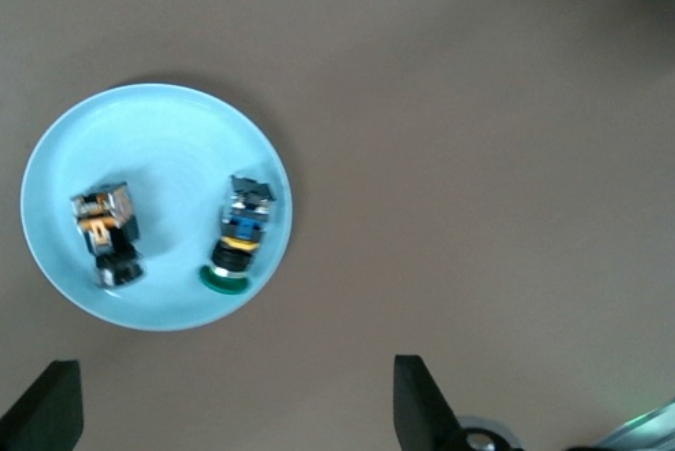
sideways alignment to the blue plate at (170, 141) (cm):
left 6.3
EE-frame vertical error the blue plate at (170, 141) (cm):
up 6.3
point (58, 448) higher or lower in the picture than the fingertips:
lower
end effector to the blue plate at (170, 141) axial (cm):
21.5
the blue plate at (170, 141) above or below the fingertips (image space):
above
